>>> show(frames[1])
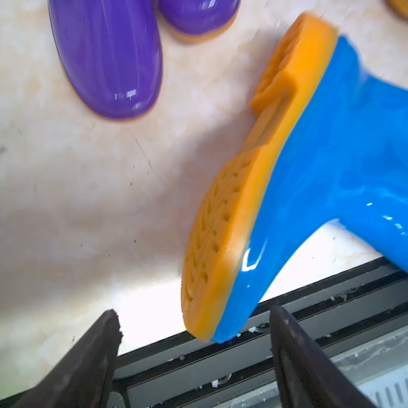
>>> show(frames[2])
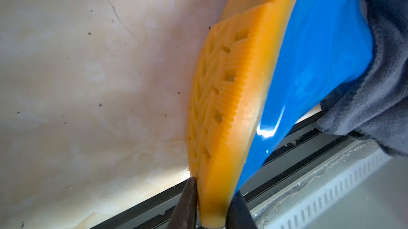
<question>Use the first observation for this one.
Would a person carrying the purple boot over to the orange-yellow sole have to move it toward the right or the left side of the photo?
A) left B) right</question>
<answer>B</answer>
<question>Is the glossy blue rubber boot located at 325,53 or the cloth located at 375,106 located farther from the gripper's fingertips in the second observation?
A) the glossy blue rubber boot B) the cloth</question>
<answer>B</answer>
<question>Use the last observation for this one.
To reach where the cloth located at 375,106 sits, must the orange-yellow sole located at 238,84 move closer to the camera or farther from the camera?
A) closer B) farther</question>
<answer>B</answer>
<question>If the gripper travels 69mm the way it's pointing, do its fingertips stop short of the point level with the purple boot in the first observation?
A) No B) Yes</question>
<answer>B</answer>
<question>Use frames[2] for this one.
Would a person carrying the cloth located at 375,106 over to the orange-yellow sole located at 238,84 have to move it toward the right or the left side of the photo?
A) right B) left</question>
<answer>B</answer>
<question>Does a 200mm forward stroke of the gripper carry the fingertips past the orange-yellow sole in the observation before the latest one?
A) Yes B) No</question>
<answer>A</answer>
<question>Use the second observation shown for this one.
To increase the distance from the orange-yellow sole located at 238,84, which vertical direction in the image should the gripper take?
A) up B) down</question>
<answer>B</answer>
